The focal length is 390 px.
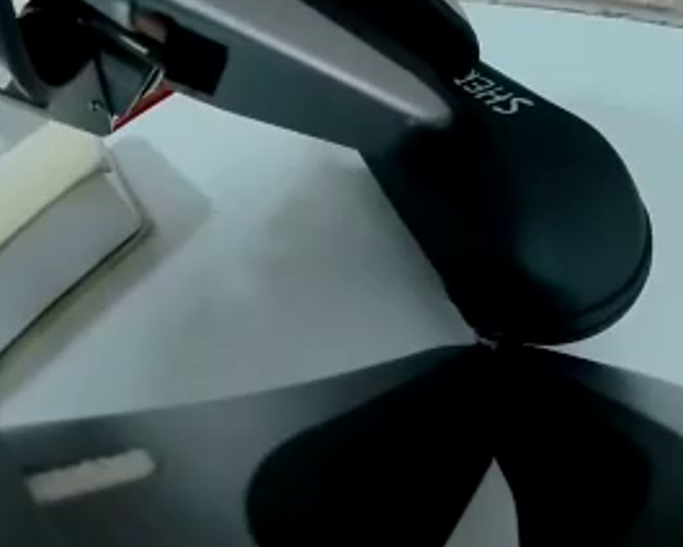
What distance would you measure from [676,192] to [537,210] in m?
0.10

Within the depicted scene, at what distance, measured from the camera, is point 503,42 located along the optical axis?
248 millimetres

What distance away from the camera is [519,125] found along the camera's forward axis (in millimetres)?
98

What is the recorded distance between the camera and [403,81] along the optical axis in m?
0.09

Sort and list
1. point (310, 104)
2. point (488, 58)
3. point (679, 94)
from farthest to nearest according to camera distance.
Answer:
1. point (488, 58)
2. point (679, 94)
3. point (310, 104)

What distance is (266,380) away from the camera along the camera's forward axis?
14.5 centimetres

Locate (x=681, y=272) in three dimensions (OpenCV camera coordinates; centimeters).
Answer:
(11.8, 0.7, 10.6)

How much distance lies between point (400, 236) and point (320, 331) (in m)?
0.05

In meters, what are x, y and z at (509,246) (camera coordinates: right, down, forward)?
(0.040, -0.005, 0.090)

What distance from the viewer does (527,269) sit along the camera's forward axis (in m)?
0.09

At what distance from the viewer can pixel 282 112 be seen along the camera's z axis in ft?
0.30

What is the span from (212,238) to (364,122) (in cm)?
12.9

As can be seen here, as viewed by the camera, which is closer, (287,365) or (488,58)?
(287,365)

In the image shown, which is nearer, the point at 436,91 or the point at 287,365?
the point at 436,91

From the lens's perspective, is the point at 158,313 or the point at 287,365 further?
the point at 158,313

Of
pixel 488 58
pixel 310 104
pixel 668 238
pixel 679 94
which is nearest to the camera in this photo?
pixel 310 104

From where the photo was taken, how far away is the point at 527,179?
0.09m

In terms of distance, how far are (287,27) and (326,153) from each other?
13.8 cm

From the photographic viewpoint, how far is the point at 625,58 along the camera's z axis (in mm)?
189

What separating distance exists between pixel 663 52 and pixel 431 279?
0.24 metres

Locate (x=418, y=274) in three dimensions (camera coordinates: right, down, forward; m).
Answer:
(0.028, 0.001, 0.147)

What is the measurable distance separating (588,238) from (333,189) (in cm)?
13.2

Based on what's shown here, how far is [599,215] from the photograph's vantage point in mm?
83
